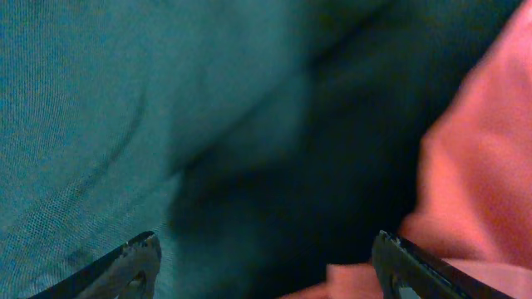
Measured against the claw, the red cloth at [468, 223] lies right.
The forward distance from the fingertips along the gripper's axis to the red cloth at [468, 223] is 12 mm.
